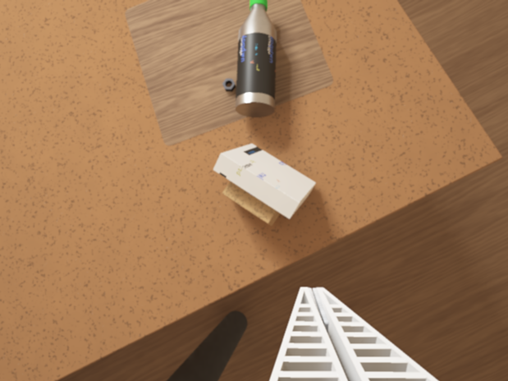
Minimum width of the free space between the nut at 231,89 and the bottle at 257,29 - 0.5 inches
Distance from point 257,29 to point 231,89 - 4.1 inches
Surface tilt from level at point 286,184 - 63°
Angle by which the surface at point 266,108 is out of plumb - 0°
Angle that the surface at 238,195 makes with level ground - 1°
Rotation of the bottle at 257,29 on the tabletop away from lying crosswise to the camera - 88°
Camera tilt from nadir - 11°
